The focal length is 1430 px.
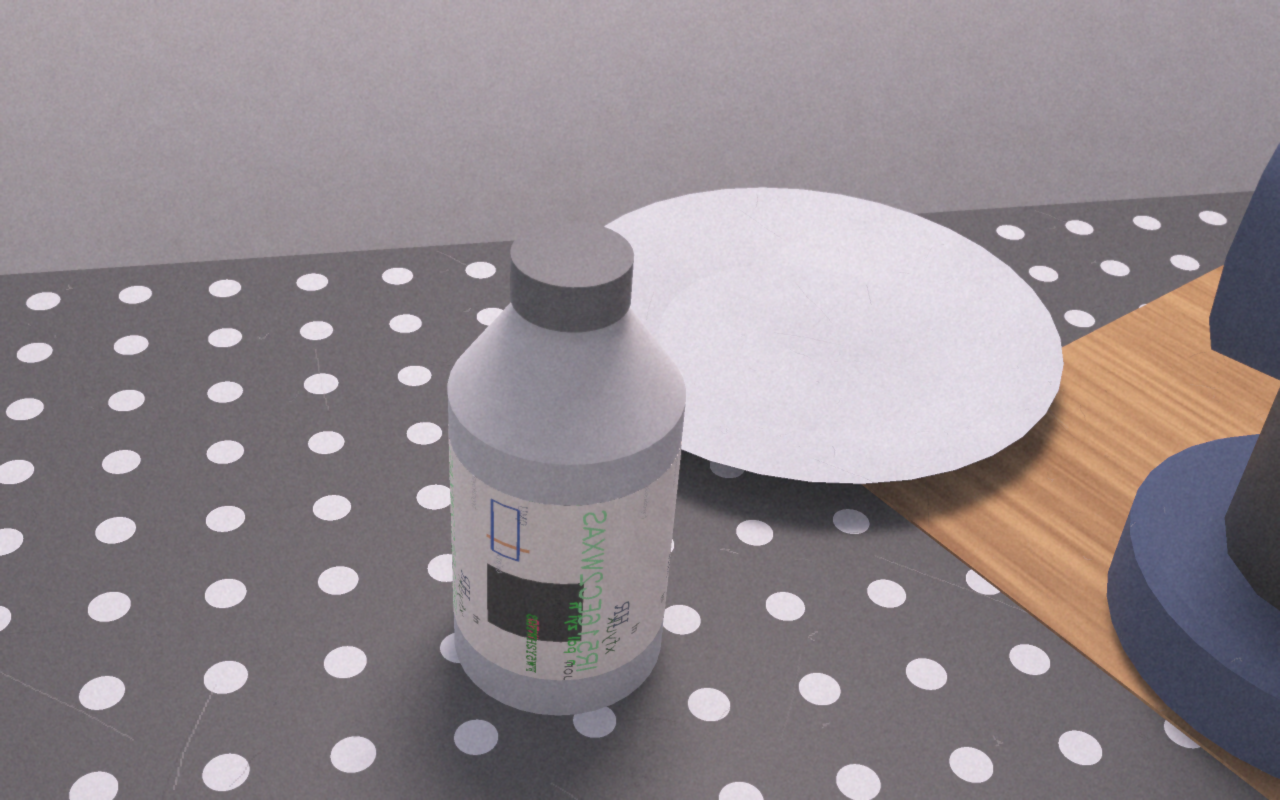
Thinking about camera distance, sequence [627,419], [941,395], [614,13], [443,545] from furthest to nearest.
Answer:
[614,13], [941,395], [443,545], [627,419]

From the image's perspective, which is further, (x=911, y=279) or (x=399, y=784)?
(x=911, y=279)

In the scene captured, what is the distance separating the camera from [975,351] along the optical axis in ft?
1.78

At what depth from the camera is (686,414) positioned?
1.628 feet

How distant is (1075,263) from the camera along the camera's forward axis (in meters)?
0.61

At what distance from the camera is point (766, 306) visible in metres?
0.56

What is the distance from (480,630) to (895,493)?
0.16 metres

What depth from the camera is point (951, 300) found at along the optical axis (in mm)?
568

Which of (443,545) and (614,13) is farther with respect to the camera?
(614,13)

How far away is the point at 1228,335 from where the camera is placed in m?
0.37

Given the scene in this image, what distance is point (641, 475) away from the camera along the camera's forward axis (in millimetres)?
359

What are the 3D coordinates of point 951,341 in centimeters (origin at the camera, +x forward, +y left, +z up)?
(55.1, -12.0, 2.3)

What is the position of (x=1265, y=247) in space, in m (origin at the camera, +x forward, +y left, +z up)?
(0.348, -0.152, 0.037)

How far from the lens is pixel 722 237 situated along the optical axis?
59.3 cm

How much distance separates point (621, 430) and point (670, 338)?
19.7 cm

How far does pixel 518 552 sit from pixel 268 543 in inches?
4.74

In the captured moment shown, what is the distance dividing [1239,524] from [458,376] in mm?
230
